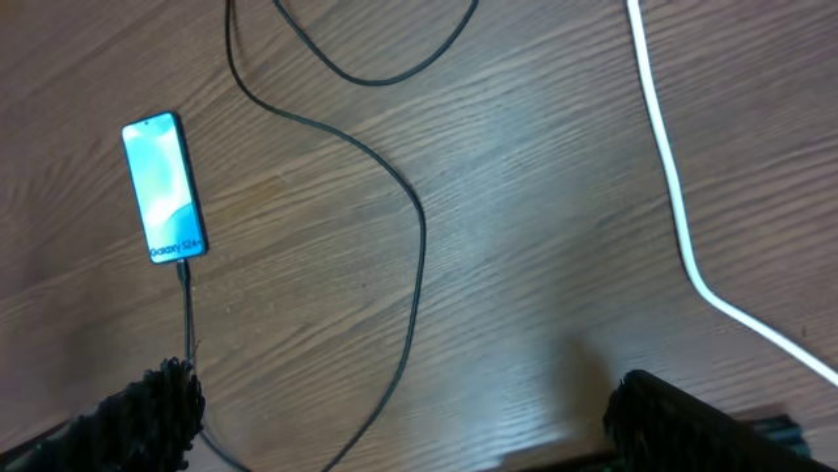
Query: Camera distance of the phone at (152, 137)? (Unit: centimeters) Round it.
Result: 46 centimeters
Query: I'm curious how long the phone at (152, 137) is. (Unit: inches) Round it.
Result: 6 inches
